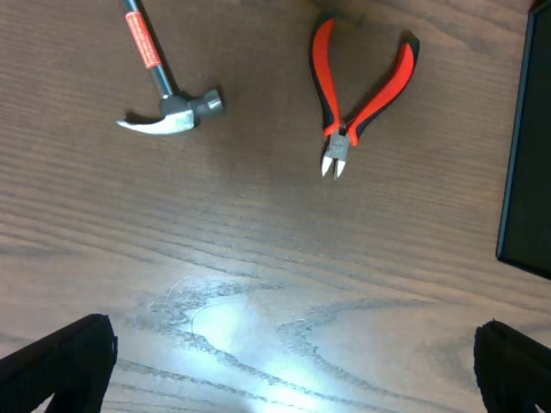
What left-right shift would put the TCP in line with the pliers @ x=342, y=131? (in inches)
Right by 1.2 inches
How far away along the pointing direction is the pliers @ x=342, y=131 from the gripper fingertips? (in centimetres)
Approx. 17.5 centimetres
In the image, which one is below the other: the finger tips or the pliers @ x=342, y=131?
The finger tips
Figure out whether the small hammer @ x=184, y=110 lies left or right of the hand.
Left
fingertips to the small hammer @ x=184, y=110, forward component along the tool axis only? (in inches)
Approx. 6.5 inches
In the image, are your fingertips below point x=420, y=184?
Yes
